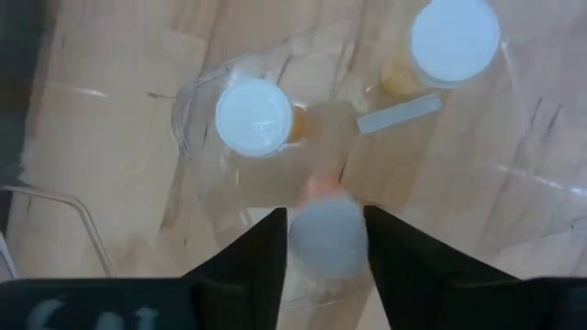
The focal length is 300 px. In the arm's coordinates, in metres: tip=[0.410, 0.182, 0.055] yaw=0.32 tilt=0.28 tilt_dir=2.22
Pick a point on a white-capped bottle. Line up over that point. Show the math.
White-capped bottle: at (327, 235)
Spot straight below the gripper: (323, 219)
Gap right in the image ≈ 0.002 m
Gap up in the image ≈ -0.001 m
Image right, in the arm's axes = (cos(yaw), sin(yaw)) = (cos(0.32), sin(0.32)) = (0.949, 0.315)
Image up, in the arm's axes = (-sin(yaw), cos(yaw)) = (-0.315, 0.949)
Move = gap right × image right + gap up × image up = 0.002 × (0.949, 0.315) + (-0.001) × (-0.315, 0.949) = (0.002, 0.000) m
Goal = tip + move = (0.410, 0.182) + (0.002, 0.000) = (0.412, 0.182) m
Distance to move = √(0.002² + 0.000²) = 0.002 m
Lined up before moving (within 0.02 m)? 0.002 < 0.02, so yes
